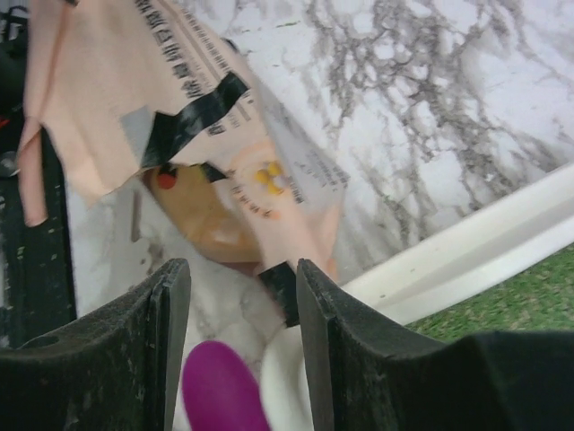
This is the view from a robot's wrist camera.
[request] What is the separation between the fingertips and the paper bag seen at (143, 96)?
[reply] 12.6 cm.
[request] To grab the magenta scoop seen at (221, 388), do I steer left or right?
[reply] Left.
